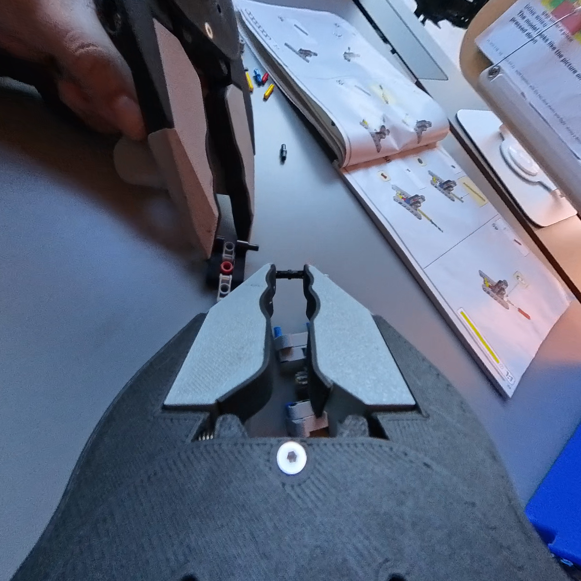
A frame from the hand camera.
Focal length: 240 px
> Which of these is closer to the viewer: the spot at (399,277) or the spot at (495,23)?
The spot at (399,277).
> For this image, determine the depth of the spot at (25,280). A rough figure will do.
About 0.13 m.
> In this image, which is closer: the spot at (234,30) or the spot at (578,426)?
The spot at (234,30).
> 0.5 m — is the spot at (283,23) closer than that to the camera? Write 1 for yes and 0 for no.
1
